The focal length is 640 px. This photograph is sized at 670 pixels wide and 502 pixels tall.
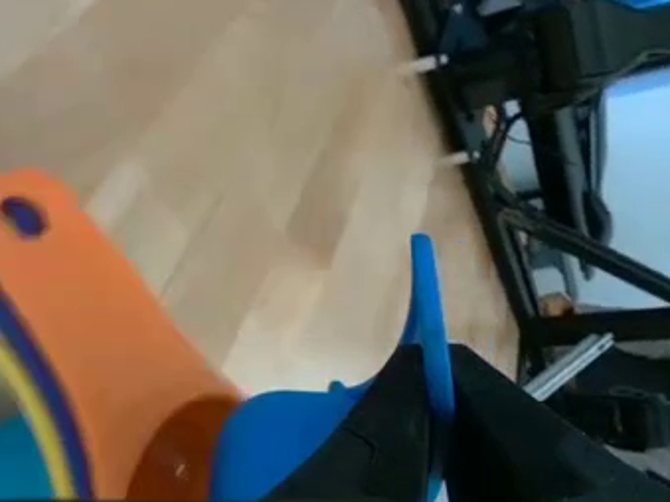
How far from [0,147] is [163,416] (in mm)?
100

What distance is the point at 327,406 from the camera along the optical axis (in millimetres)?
115

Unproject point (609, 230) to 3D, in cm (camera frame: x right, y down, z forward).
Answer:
(47.2, -3.5, 107.2)

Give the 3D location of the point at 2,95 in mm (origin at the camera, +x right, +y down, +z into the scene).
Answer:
(-101, -47, 200)

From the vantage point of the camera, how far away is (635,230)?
344.0 centimetres

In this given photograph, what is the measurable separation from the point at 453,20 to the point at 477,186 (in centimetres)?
17.2

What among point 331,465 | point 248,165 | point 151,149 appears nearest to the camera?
point 331,465

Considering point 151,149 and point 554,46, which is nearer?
point 151,149

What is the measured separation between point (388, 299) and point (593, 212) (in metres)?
0.720

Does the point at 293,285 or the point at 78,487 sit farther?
the point at 293,285

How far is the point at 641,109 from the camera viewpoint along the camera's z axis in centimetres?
340.2

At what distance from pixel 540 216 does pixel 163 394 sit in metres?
0.613

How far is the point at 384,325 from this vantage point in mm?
448

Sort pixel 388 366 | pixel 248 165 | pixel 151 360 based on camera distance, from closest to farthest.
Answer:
pixel 388 366 < pixel 151 360 < pixel 248 165

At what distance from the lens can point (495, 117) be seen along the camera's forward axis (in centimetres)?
66.6

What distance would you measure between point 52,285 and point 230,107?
0.181 metres

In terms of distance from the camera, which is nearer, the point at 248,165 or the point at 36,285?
the point at 36,285

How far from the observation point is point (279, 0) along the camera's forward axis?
0.363 metres

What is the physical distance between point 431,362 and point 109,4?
213 mm

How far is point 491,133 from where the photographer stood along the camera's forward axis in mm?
674

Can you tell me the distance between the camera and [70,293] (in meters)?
0.149

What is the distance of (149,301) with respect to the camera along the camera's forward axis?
0.546ft

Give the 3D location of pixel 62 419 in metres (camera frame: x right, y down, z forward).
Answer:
(-0.059, 0.037, 0.141)
